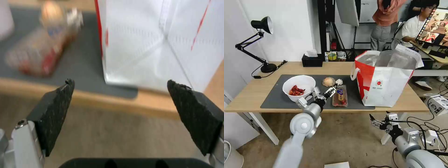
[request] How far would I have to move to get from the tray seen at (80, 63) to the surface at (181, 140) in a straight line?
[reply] 111.8 centimeters
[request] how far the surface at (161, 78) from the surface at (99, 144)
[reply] 90.8 centimeters
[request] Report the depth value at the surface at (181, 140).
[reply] 104.5 centimeters
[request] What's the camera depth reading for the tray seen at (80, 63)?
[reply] 31.4 centimeters
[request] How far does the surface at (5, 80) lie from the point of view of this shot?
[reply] 27.1 centimeters
